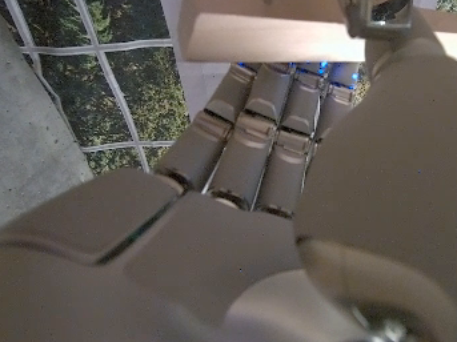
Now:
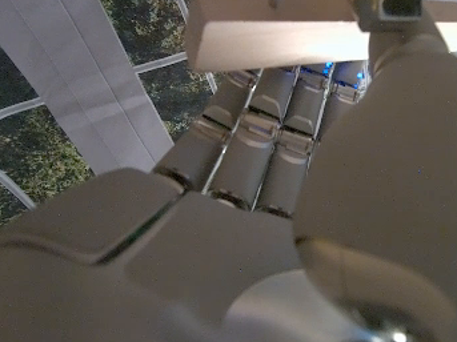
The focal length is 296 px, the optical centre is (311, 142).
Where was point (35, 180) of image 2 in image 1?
[143, 109]
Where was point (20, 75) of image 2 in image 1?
[162, 15]
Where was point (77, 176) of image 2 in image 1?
[176, 118]
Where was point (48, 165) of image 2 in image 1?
[157, 100]
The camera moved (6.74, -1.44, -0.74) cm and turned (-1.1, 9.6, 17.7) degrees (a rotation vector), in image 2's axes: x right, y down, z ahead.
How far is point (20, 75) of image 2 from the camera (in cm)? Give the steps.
In image 1: (162, 15)
Lens distortion: small, but non-square pixels can throw off triangulation
Depth by eye ≈ 47.4 cm
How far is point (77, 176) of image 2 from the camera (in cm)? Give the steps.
In image 1: (176, 118)
Lens distortion: small
With the camera's turn undone = (176, 118) rotated by (1.1, -9.6, -17.7) degrees = (109, 164)
Disparity in x = 109 - 77 = 32 px
Pixels from centre = 109 - 311 = -202 px
Depth = (focal length × move right - pixels from centre × move ahead) / disparity = (296 × 6.74 - (-202) × (-0.74)) / 32 = (1995.04 - 149.48) / 32 = 1845.56 / 32 = 57.7 cm
